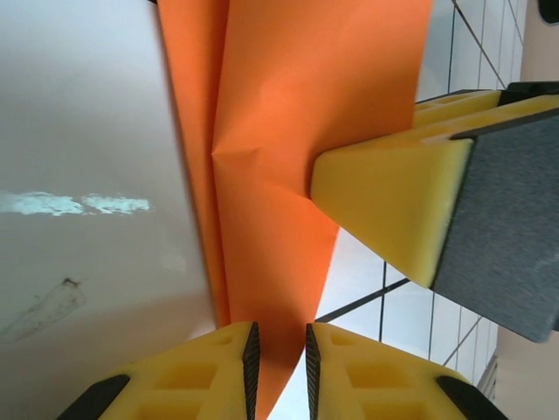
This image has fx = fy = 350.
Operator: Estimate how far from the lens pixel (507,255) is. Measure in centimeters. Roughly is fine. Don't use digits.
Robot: seven centimetres
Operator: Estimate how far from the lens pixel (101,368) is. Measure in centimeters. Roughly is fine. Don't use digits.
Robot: eight centimetres
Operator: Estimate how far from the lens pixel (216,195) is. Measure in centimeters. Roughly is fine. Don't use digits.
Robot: ten centimetres
